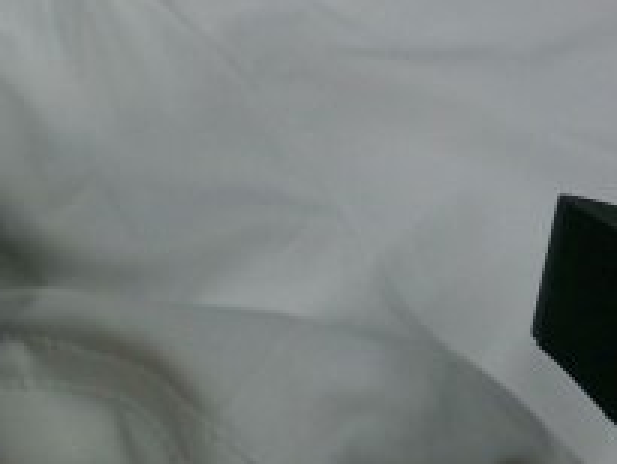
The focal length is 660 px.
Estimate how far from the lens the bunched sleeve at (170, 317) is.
~3.6 in
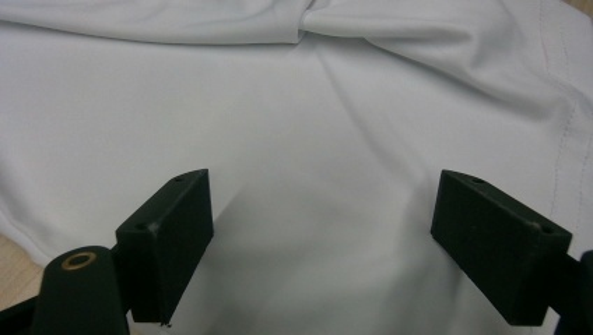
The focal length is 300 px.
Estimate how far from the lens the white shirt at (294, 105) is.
~5.1 in
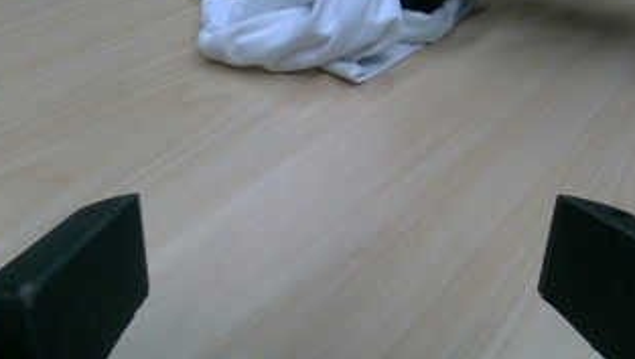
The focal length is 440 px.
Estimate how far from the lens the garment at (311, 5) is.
~8.7 in
